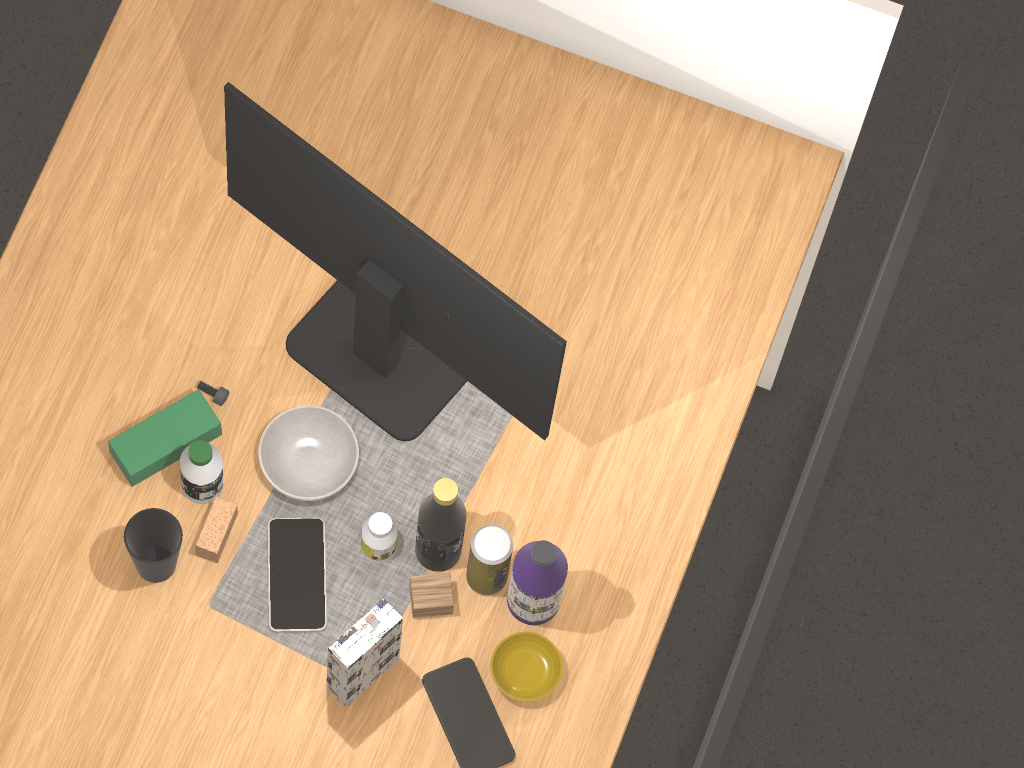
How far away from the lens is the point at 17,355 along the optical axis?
4.778m

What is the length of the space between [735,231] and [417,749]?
0.833 meters

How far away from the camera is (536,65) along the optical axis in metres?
4.973

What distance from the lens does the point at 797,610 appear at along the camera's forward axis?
222.42 inches

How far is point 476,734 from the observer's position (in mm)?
4622

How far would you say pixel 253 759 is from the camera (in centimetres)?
460.2

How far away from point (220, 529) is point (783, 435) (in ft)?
4.432

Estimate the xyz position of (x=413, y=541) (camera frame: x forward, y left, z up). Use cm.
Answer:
(471.7, 12.7, -20.2)

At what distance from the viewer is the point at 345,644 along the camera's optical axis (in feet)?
14.697

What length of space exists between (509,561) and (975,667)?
1267mm

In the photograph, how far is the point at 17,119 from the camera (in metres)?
5.871

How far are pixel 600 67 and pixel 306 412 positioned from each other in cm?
65.3

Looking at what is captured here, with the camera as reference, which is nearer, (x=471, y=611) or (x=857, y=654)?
(x=471, y=611)

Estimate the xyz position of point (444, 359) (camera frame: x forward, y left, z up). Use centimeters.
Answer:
(465.7, 8.6, 3.1)

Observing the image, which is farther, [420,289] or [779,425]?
[779,425]

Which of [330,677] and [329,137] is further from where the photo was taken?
[329,137]

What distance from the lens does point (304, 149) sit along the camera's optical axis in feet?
14.481

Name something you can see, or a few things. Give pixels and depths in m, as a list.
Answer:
- bowl (308, 453): 4.748 m
